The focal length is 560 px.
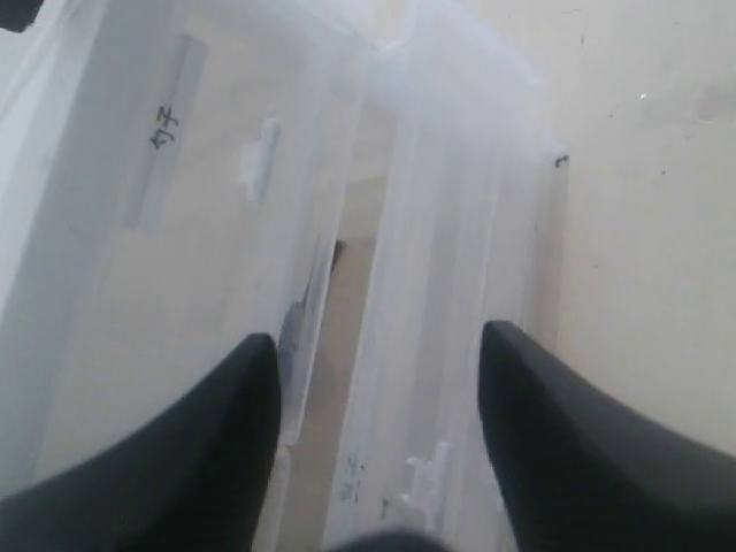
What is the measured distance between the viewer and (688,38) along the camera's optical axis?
28.5 centimetres

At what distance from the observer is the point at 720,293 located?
23.8cm

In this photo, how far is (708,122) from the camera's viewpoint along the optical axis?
26.4cm

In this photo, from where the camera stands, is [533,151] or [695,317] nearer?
[695,317]

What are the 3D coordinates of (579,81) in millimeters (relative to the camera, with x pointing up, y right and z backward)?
(97, 122, -327)

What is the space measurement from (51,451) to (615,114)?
0.963ft

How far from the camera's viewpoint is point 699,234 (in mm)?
251

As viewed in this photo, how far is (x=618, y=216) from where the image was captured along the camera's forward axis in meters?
0.282

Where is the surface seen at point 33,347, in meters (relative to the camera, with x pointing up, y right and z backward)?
(-0.029, -0.100, -0.172)

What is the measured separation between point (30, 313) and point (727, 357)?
253 mm

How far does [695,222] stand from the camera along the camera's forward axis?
254 millimetres

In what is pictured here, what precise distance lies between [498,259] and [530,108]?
96 millimetres

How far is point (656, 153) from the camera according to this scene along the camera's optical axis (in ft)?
0.911

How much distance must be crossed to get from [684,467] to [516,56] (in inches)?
13.31

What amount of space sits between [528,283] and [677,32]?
14.7 cm

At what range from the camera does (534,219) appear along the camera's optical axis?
0.318 m

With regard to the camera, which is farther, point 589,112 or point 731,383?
point 589,112

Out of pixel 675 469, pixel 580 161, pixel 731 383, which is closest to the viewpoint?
pixel 675 469

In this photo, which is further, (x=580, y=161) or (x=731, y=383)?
(x=580, y=161)

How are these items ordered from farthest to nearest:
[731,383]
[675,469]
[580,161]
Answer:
[580,161] > [731,383] > [675,469]

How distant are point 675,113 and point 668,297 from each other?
0.092 meters

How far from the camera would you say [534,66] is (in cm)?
35.6

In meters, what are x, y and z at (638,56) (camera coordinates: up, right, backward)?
(0.103, 0.145, -0.303)
